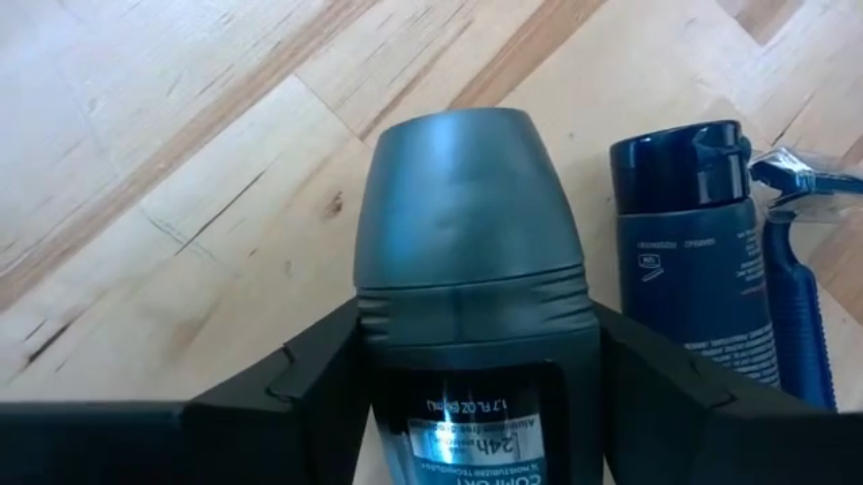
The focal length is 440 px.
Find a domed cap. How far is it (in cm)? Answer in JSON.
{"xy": [467, 202], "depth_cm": 7.7}
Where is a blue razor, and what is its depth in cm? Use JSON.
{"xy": [796, 291], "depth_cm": 11.4}
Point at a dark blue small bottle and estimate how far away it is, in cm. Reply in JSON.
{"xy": [688, 249], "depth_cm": 9.2}
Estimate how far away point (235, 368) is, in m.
0.101
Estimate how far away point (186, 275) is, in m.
0.102
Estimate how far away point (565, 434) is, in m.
0.075
